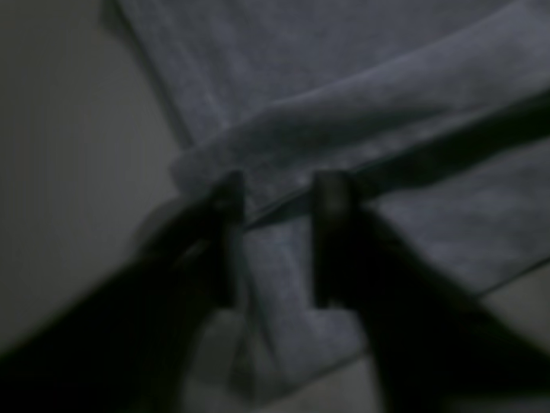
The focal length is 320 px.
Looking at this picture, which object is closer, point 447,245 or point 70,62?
point 447,245

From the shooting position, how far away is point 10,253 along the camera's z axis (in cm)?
18.8

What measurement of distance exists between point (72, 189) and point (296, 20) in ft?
0.50

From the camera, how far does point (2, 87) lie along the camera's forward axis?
206 millimetres

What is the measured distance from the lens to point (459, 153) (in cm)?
13.4

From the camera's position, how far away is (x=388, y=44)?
5.91 inches

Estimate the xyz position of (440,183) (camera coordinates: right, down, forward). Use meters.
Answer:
(0.072, -0.010, 0.136)

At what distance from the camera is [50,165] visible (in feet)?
0.62

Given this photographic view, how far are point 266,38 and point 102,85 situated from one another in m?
0.10

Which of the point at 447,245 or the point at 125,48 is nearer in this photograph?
the point at 447,245

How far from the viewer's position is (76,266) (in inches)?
6.93

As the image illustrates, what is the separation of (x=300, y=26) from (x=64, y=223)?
164mm

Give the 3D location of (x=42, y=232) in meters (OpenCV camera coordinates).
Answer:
(-0.130, 0.015, 0.185)

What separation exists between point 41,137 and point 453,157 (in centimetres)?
22.2

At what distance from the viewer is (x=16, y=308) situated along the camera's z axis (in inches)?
7.18

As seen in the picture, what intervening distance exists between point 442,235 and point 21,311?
0.22 m

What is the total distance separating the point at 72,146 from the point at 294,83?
0.13 meters

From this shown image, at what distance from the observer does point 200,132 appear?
16.7cm

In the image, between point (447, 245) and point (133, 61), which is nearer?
point (447, 245)

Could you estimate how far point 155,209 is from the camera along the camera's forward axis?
16.8 cm

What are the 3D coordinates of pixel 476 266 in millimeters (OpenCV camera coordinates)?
(80, 24, 125)
